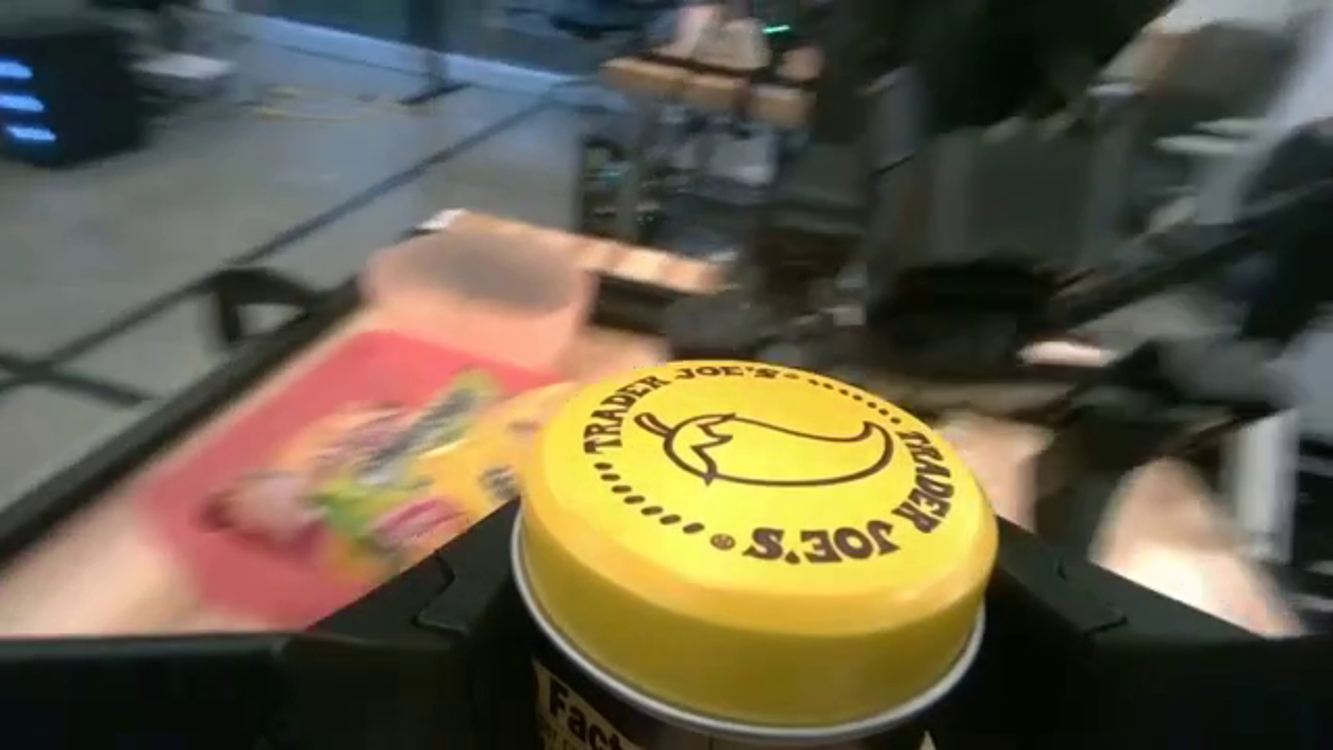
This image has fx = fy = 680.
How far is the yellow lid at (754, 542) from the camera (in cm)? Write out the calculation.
Real span: about 4.3 cm
Opposite edges: (528, 491), (981, 594)
Span in the image = sqrt((981 - 528)^2 + (594 - 491)^2) = 465 px
Depth = focal length * real span / span in the image = 680 * 4.3 / 465 = 6.3 cm
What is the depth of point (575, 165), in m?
3.61
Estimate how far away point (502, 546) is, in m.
0.08
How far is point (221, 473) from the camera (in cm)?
34.4
